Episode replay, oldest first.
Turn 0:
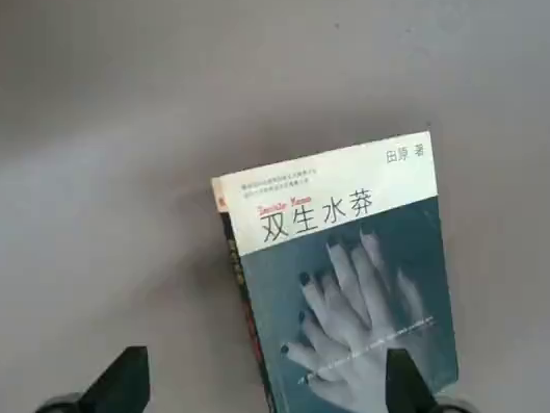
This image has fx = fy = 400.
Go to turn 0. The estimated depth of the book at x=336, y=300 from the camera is 28 cm.
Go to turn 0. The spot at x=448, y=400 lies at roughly 34 cm from the camera.
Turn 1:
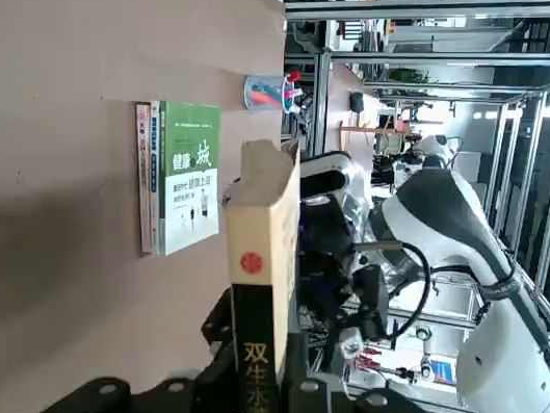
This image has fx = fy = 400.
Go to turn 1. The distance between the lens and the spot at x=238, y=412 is 11 cm.
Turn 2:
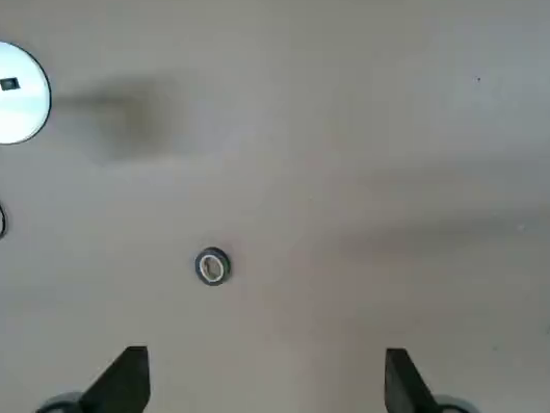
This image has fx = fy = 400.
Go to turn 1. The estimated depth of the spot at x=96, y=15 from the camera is 52 cm.
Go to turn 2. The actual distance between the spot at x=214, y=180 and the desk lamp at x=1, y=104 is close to 31 cm.
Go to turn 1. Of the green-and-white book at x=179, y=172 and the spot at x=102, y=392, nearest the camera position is the spot at x=102, y=392.
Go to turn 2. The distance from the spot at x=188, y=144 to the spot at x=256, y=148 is 10 cm.
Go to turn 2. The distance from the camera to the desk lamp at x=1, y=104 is 58 cm.
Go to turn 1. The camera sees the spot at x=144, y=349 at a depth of 68 cm.
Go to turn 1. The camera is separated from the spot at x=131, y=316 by 64 cm.
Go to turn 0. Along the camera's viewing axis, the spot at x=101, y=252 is 27 cm out.
